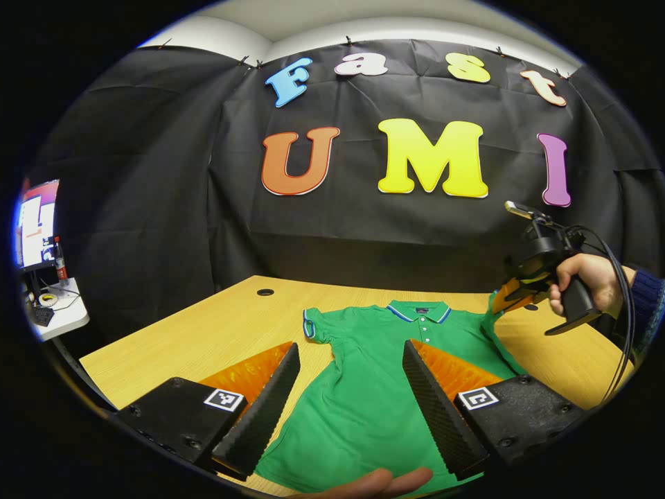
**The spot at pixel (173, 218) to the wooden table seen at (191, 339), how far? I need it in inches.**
23.8 inches

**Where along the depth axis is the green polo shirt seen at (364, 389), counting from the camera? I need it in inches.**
10.0 inches

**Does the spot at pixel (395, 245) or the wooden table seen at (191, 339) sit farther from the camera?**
the spot at pixel (395, 245)

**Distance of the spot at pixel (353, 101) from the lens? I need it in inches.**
25.7 inches

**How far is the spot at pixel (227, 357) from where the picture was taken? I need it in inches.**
12.5 inches

